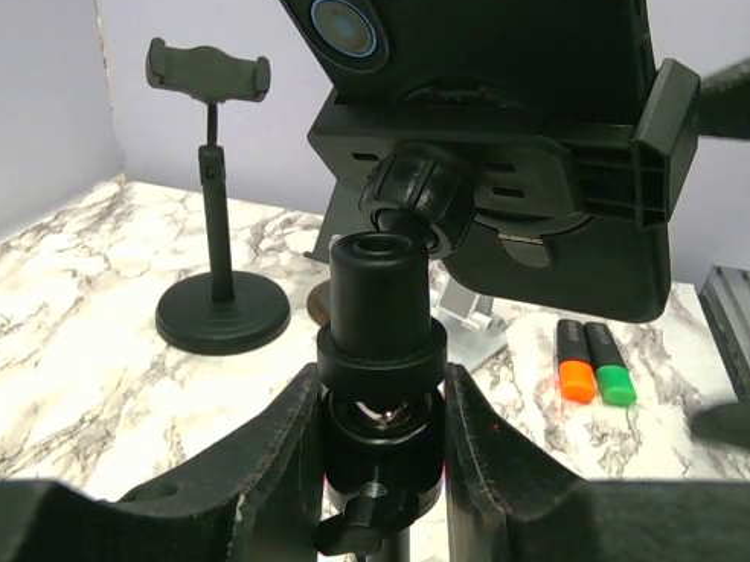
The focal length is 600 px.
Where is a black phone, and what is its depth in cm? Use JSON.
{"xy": [413, 17], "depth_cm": 11.2}
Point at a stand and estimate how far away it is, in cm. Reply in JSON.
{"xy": [220, 311], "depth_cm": 50.4}
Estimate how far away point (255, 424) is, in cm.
10.3
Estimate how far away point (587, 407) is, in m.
0.477
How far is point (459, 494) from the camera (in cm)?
7.2
